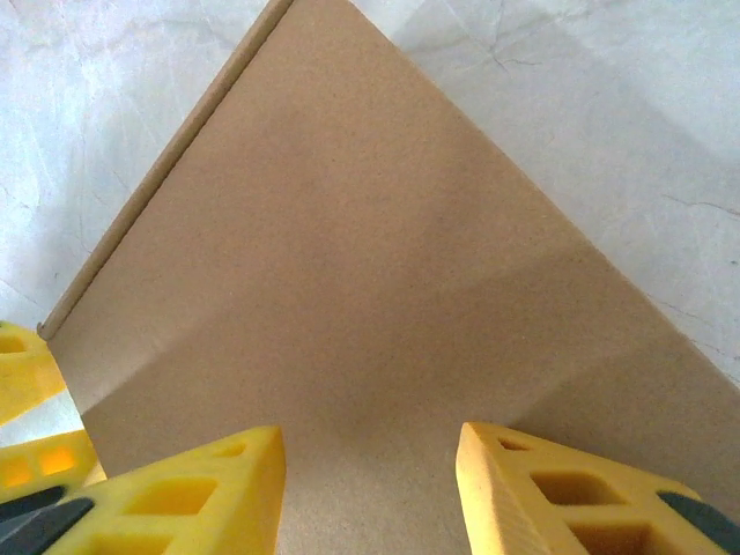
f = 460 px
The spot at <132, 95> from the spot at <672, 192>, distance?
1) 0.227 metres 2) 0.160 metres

1

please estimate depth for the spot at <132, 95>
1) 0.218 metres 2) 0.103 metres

1

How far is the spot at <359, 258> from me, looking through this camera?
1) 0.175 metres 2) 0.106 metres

2

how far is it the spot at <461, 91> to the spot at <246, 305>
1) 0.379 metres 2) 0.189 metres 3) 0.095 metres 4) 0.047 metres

3

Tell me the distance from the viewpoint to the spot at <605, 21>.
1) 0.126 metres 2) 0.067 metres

1

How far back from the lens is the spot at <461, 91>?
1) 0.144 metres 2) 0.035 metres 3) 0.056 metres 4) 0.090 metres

1

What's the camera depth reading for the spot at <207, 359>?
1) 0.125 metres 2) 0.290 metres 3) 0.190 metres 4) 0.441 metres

1

